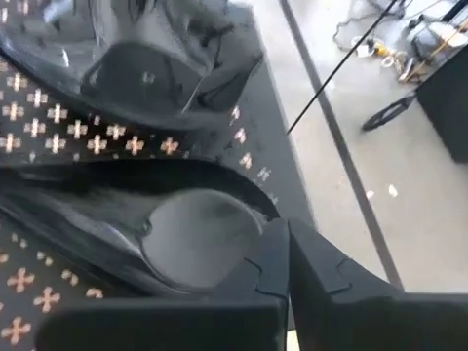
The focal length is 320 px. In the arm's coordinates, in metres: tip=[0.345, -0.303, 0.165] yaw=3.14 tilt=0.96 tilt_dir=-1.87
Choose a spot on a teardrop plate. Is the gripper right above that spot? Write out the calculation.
Teardrop plate: at (192, 234)
Where the gripper would land: (244, 263)
Offset right in the image ≈ -0.026 m
Offset up in the image ≈ 0.007 m
Image right, in the arm's axes = (cos(yaw), sin(yaw)) = (cos(3.14), sin(3.14)) = (-1.000, 0.002)
Image up, in the arm's axes = (-sin(yaw), cos(yaw)) = (-0.002, -1.000)
Move = offset right * image right + offset up * image up = -0.026 * (-1.000, 0.002) + 0.007 * (-0.002, -1.000) = (0.026, -0.007) m
Target = tip + move = (0.345, -0.303) + (0.026, -0.007) = (0.371, -0.310) m
Length of the move = sqrt(0.026^2 + (-0.007)^2) = 0.027 m
Lined up (within 0.02 m)? 0.027 >= 0.02, so no
